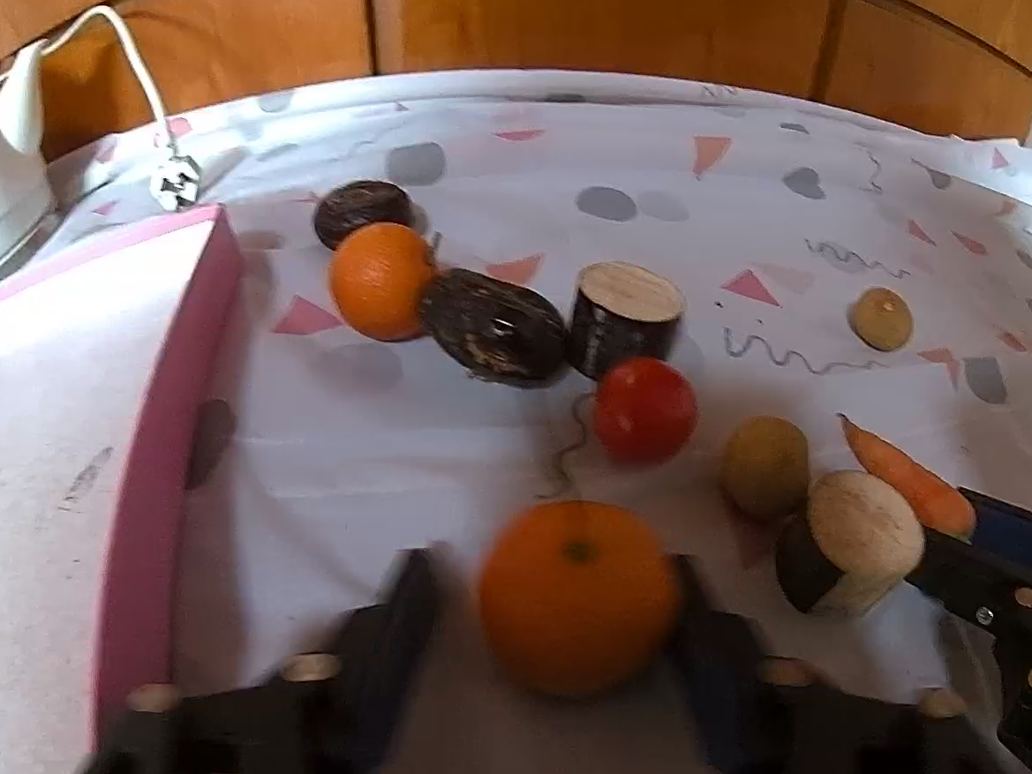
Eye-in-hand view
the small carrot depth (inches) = 5.1
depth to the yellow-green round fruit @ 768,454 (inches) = 5.2
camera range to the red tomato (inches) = 5.5
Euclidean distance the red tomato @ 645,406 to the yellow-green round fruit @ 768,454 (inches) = 1.4
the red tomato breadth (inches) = 1.1
